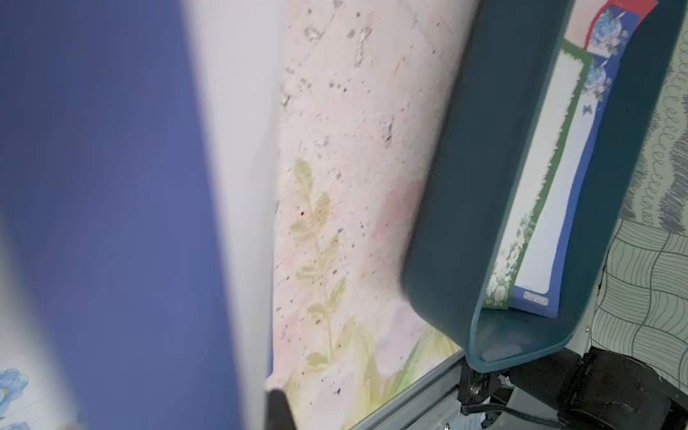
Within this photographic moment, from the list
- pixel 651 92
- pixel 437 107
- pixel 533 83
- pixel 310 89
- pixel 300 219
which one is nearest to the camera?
pixel 310 89

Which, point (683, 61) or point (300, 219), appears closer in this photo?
point (300, 219)

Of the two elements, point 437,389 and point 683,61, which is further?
point 683,61

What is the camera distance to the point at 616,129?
482mm

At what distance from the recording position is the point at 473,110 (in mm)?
326

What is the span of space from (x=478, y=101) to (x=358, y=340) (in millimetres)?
189

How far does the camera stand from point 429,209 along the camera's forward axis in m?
0.343

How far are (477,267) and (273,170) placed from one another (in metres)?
0.151

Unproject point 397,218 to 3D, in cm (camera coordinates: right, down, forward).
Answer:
(3.7, 0.1, 34.3)

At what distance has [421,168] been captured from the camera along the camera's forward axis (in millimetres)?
348

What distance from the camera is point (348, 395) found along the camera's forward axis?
0.362 m

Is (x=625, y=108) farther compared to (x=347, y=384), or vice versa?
(x=625, y=108)

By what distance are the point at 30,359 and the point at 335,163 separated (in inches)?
7.50

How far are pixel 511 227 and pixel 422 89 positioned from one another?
0.652 feet

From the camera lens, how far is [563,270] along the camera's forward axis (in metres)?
0.499

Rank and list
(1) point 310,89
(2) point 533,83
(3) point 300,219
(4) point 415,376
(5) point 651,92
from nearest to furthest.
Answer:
1. (1) point 310,89
2. (3) point 300,219
3. (2) point 533,83
4. (4) point 415,376
5. (5) point 651,92

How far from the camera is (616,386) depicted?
471mm

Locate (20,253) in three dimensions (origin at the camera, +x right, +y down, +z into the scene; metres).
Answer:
(-0.132, 0.015, 0.156)

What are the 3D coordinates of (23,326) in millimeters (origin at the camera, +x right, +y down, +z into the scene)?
(-137, 45, 166)

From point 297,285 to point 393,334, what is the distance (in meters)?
0.133

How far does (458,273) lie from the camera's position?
315 millimetres

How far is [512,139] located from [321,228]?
135 mm

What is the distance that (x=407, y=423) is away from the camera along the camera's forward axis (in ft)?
1.469
